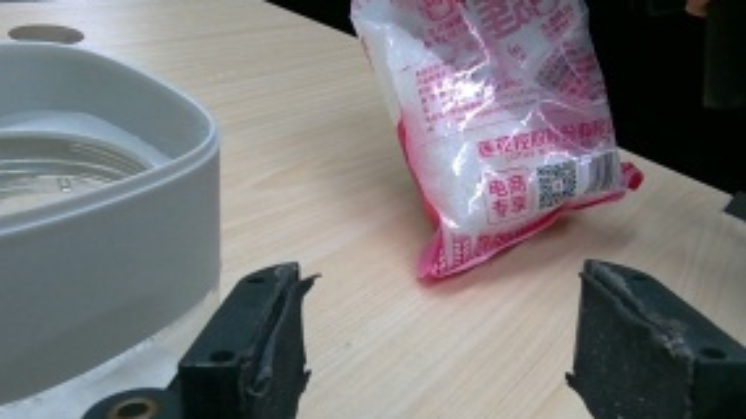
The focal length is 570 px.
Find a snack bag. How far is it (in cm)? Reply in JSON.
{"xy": [472, 35], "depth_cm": 28.8}
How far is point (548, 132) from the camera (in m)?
0.293
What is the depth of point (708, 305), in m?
0.292
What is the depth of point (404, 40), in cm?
28.7
